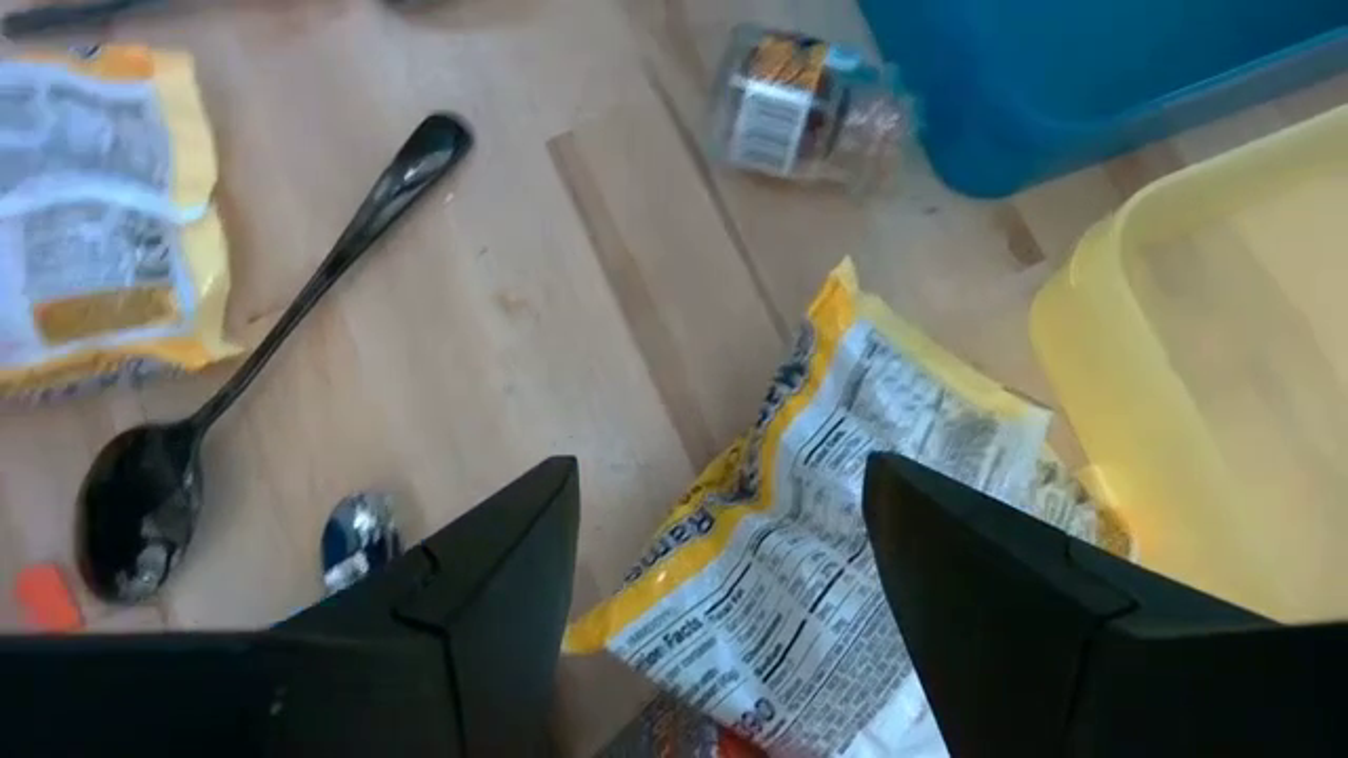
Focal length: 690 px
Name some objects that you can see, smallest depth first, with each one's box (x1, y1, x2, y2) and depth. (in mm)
1. blue plastic container: [859, 0, 1348, 198], 160 mm
2. yellow and white packet: [564, 261, 1051, 758], 170 mm
3. small clear plastic bottle: [708, 25, 914, 192], 192 mm
4. yellow and white packet: [0, 46, 238, 402], 209 mm
5. shiny dark metal object: [320, 493, 402, 596], 209 mm
6. yellow plastic container: [1032, 107, 1348, 621], 212 mm
7. black spoon: [78, 114, 474, 602], 221 mm
8. orange plastic piece: [15, 564, 84, 632], 229 mm

